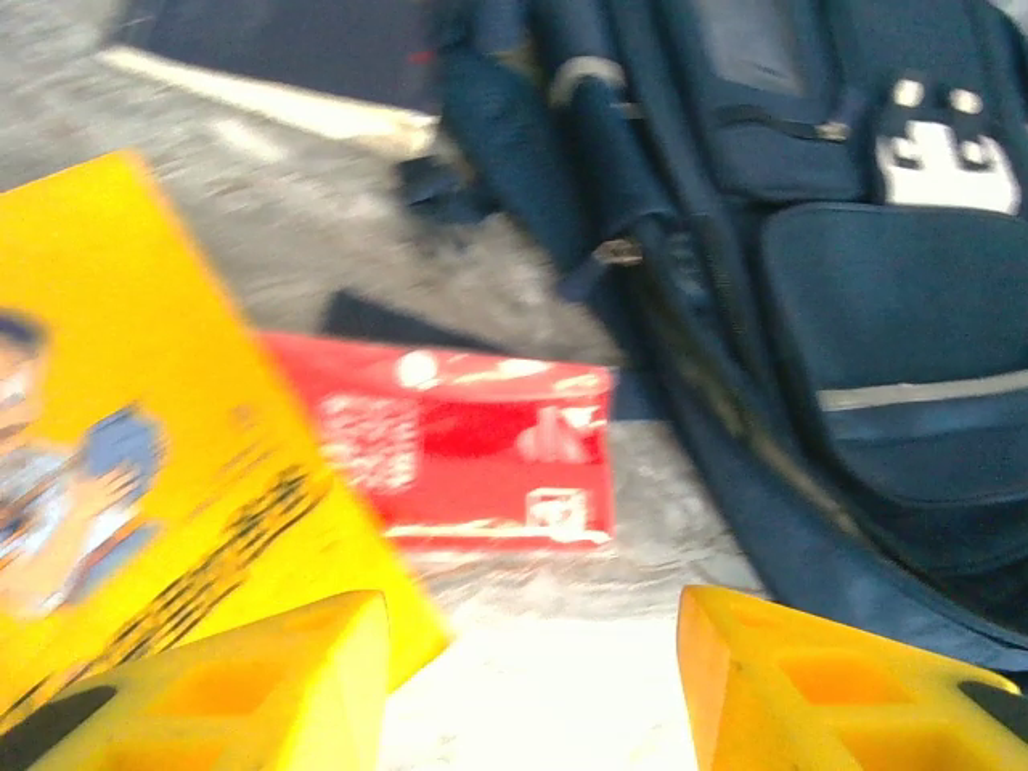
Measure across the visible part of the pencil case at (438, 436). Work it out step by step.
True span ≈ 8.1 cm
Endpoints: (427, 550), (447, 350)
Apparent span = sqrt((447 - 427)^2 + (550 - 350)^2) = 201 px
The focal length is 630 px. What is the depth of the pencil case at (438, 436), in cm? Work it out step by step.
Distance = focal length * true span / apparent span = 630 * 8.1 / 201 = 25.4 cm
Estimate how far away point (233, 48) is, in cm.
26.6
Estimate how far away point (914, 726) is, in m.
0.06
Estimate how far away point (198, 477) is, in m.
0.21
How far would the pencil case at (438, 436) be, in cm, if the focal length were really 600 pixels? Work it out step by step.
Distance = focal length * true span / apparent span = 600 * 8.1 / 201 = 24.2 cm
